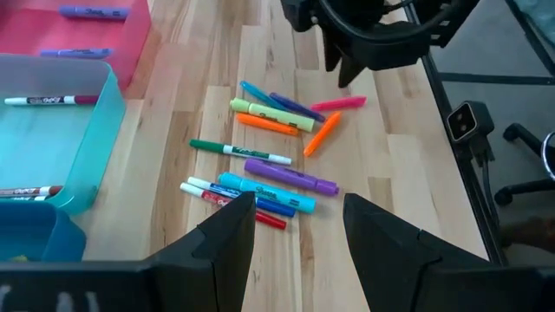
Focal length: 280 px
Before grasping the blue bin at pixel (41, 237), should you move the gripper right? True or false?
False.
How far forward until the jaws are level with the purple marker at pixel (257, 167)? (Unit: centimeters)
~23.1 cm.
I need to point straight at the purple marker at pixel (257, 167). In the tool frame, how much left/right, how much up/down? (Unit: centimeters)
Left by 3.8 cm, then down by 7.6 cm.
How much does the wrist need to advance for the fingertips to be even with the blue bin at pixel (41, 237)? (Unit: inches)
~6.4 in.
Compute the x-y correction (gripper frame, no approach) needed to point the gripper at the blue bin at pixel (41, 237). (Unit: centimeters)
Left by 27.5 cm, then down by 13.2 cm.
